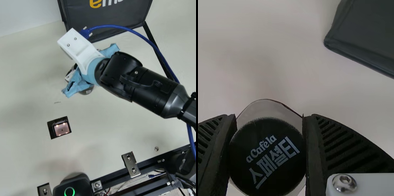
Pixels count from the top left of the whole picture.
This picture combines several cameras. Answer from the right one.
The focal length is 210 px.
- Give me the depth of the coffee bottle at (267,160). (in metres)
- About 0.092m.
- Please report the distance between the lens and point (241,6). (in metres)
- Around 0.323m.
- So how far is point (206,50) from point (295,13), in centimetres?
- My estimate is 14.6cm.
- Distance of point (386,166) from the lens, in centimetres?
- I'd say 7.8cm.
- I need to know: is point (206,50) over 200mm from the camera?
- yes
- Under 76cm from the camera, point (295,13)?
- yes
